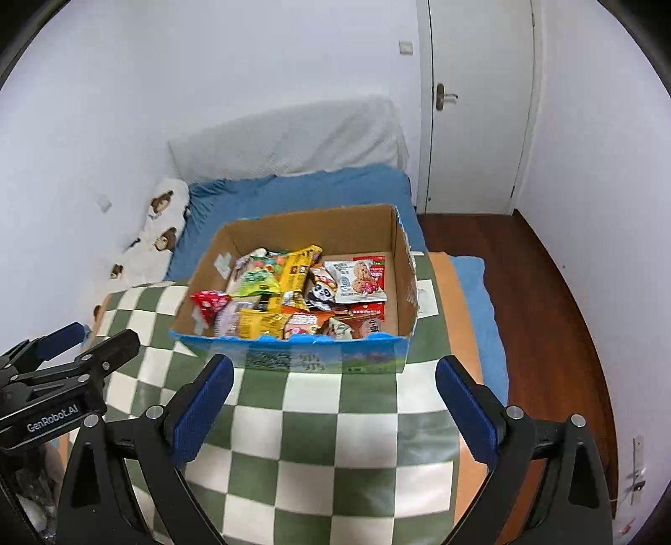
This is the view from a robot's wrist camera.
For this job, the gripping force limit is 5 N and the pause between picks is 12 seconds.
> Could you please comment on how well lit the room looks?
The room is brightly and fairly evenly lit, so the main objects are easy to see.
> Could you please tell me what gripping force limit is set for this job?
The gripping force limit is 5 N.
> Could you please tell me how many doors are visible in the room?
One door
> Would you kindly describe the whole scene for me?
A robot gripper with blue pads reaches over a table with a green-and-white checkered covering, where an open cardboard box holds colorful packaged snacks. Behind the table is a bed with blue bedding, and a closed white door stands at the back of the white-walled room. The floor to the right is dark reddish-brown.
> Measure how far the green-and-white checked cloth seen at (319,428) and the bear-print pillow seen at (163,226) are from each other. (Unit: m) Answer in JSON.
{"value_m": 1.36}
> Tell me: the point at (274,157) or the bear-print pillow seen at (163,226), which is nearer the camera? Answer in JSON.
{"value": "bear-print pillow seen at (163,226)"}
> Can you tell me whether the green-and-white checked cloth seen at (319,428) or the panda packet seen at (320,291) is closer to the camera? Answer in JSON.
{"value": "green-and-white checked cloth"}
